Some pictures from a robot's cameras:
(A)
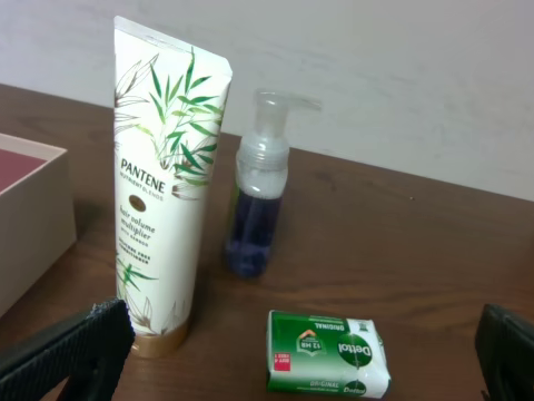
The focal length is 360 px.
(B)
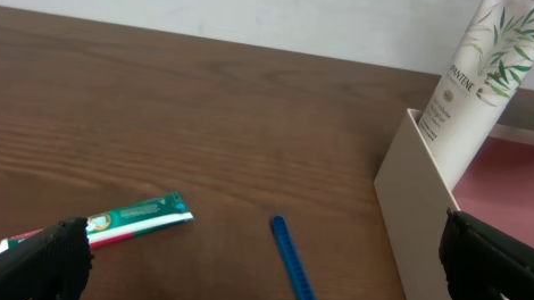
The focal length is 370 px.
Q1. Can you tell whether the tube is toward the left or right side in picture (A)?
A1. Left

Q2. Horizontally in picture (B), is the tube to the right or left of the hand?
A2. Right

